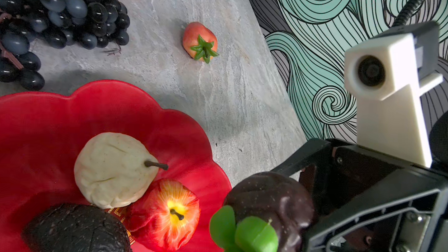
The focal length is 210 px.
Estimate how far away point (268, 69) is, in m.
0.57
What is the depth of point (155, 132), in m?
0.26
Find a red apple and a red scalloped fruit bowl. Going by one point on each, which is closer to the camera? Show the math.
Red apple: at (163, 215), depth ≈ 19.6 cm
Red scalloped fruit bowl: at (16, 144), depth ≈ 16.6 cm
Comparison: 16.6 < 19.6
Answer: red scalloped fruit bowl
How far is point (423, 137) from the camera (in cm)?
12.9
